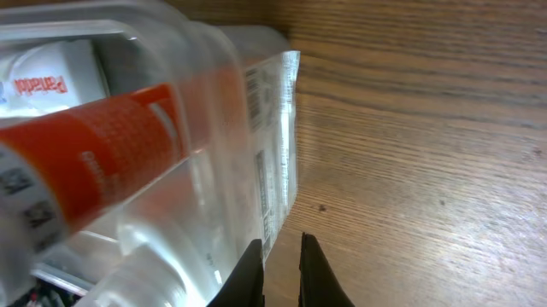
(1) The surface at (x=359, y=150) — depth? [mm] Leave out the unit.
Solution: 160
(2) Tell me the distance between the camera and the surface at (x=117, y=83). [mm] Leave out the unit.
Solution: 201
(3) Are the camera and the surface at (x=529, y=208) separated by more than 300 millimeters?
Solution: no
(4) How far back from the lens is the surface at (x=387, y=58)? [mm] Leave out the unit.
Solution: 134
